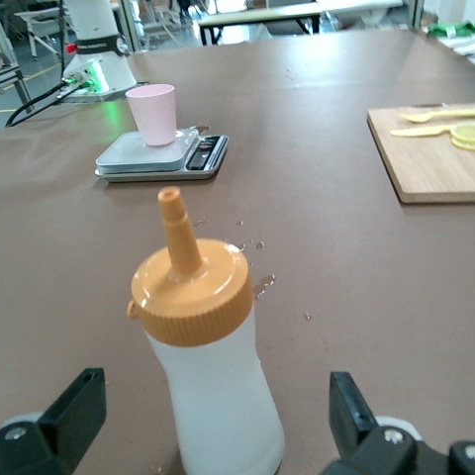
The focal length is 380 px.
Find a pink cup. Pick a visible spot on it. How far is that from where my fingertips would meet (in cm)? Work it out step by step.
Where the fingertips would meet: at (220, 378), depth ~ 16.4 cm
Pink cup: at (152, 111), depth ~ 58.7 cm
Forward = object depth - fingertip depth = 58.7 - 16.4 = 42.3 cm
Right of the fingertips ~ -13.2 cm
Down from the fingertips ~ -25.6 cm
Straight-line distance = sqrt(forward**2 + right**2 + down**2) = sqrt(42.3**2 + (-13.2)**2 + (-25.6)**2) = 51.2 cm
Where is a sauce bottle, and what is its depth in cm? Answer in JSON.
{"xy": [212, 381], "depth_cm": 17.6}
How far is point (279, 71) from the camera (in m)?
1.146
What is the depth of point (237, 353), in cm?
17.6
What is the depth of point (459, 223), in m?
0.446
